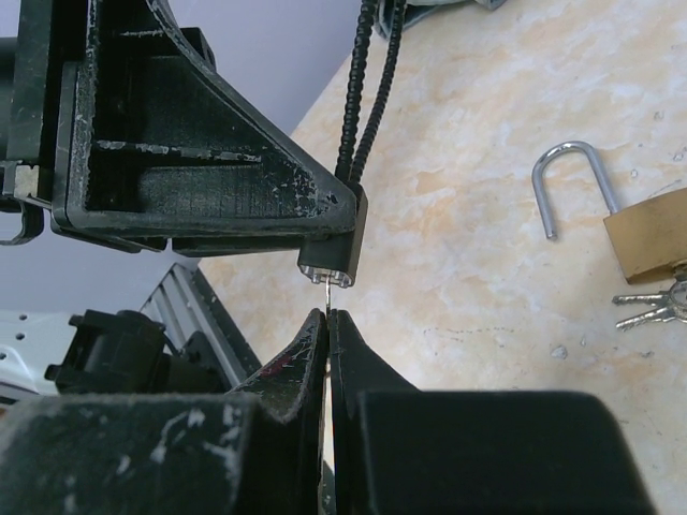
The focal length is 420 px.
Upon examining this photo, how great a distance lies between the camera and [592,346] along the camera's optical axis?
0.788 feet

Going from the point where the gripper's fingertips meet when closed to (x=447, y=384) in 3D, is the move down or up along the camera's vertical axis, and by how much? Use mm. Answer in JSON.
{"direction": "down", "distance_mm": 65}

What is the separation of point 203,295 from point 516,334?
18.30 inches

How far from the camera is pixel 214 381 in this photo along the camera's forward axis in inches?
17.60

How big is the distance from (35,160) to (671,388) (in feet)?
0.929

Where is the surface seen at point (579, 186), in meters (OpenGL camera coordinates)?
(0.166, 0.053, -0.293)

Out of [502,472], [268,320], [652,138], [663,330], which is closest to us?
[502,472]

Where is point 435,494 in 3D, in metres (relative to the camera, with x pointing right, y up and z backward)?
(0.007, -0.017, -0.030)

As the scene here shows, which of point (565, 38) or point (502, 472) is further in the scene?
point (565, 38)

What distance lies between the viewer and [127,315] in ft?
1.278

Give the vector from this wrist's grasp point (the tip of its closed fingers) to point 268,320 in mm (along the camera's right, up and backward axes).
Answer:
(-77, -44, -308)

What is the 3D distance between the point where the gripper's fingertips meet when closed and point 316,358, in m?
0.051

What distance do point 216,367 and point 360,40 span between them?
40.5cm

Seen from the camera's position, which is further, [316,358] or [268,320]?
[268,320]

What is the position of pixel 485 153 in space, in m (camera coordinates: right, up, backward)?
(0.124, 0.093, -0.366)

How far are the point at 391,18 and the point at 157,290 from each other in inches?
21.61

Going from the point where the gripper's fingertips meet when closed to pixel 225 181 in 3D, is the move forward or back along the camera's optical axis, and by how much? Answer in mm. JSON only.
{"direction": "back", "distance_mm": 19}

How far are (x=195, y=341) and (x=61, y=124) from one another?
1.439 ft

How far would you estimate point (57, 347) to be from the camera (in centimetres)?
34.3

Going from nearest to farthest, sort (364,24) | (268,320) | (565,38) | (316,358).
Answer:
1. (316,358)
2. (364,24)
3. (565,38)
4. (268,320)

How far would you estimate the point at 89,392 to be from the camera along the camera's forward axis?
0.337 m

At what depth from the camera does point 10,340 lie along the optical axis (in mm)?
335

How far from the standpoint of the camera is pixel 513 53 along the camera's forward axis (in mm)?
405

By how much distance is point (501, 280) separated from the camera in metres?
0.298

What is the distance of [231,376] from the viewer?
451 millimetres

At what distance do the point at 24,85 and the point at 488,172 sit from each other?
1.043ft

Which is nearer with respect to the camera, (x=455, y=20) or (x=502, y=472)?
(x=502, y=472)
